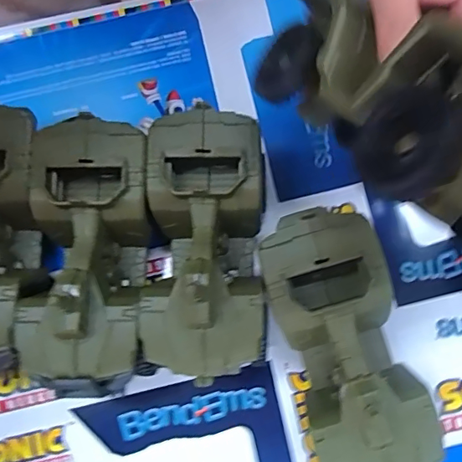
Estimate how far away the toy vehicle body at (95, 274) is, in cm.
34.9
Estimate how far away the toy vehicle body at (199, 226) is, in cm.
35.0
